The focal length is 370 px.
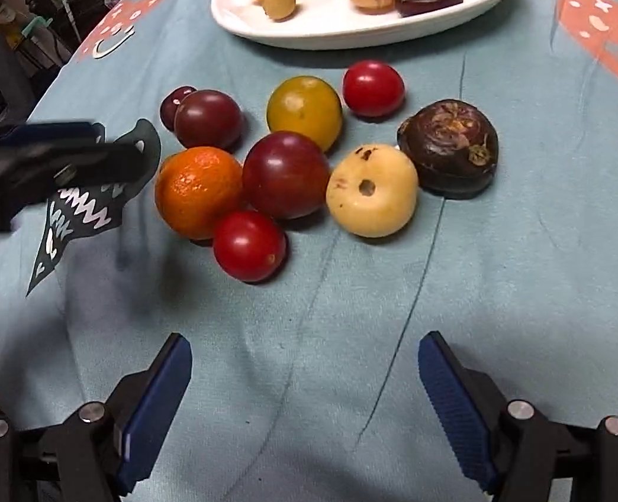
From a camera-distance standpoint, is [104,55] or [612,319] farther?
[104,55]

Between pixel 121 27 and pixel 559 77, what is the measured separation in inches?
18.82

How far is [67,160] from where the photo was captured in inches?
3.93

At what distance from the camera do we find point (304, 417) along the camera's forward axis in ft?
0.45

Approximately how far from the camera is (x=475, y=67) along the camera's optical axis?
172mm

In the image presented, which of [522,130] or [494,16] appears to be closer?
[522,130]

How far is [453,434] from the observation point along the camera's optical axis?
0.271 feet

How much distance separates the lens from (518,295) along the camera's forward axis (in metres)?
0.13

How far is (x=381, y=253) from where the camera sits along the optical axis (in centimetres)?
15.3

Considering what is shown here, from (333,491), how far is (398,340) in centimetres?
6.6

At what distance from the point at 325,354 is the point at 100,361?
13.2 centimetres

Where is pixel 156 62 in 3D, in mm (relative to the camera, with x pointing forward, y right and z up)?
(278, -139, 171)

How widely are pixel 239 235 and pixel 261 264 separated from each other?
1.5cm

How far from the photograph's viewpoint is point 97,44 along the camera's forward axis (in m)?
0.36

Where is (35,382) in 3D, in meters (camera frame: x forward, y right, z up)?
(0.189, -0.191, -0.094)

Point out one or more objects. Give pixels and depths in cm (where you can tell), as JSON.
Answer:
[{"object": "pale round fruit", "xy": [371, 188], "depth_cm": 13.5}, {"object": "dark water chestnut", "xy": [448, 147]}, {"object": "yellow tomato", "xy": [303, 110], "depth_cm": 16.0}]

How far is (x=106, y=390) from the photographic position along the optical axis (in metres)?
0.17

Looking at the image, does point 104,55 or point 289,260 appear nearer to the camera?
point 289,260
